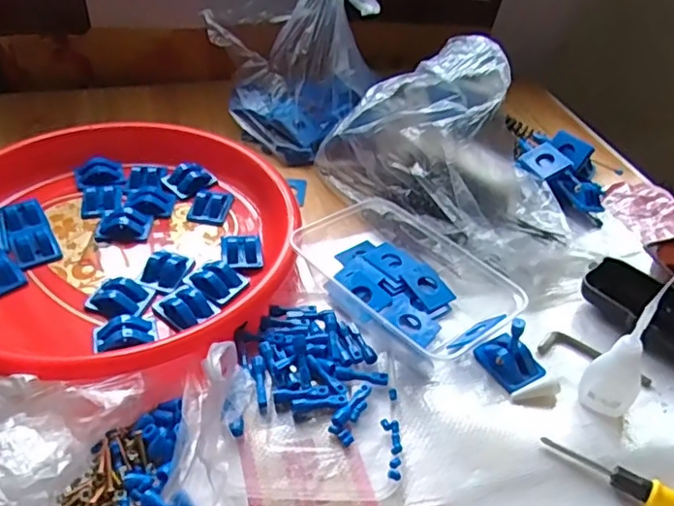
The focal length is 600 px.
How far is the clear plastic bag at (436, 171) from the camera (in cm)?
53.8
